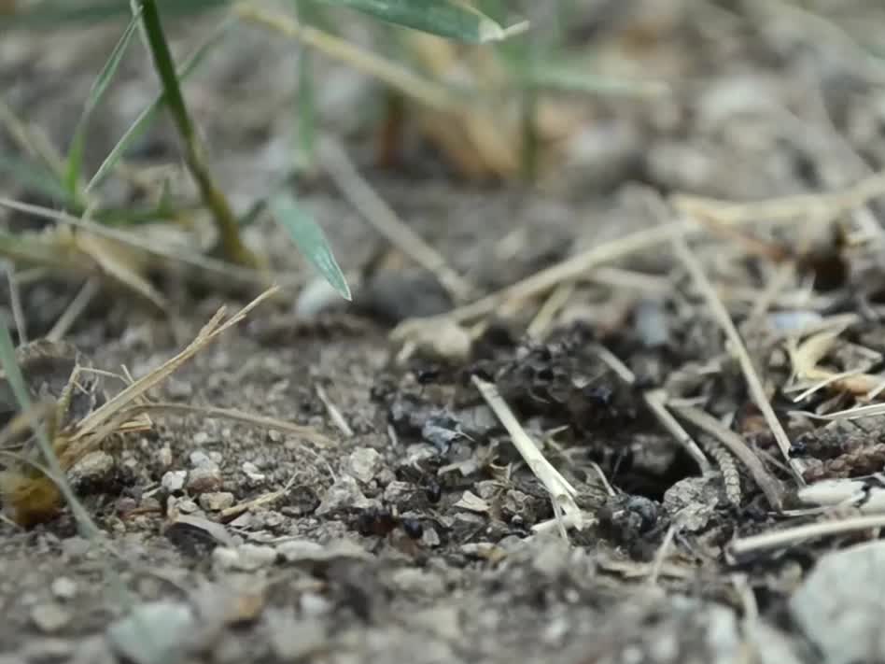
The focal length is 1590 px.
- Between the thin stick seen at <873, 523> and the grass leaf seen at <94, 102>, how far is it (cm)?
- ~12.8 cm
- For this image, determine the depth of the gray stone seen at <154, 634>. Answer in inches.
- 7.7 in or so.
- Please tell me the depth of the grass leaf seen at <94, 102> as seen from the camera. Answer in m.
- Estimated at 0.236 m.
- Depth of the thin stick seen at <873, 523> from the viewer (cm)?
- Its depth is about 20.8 cm.
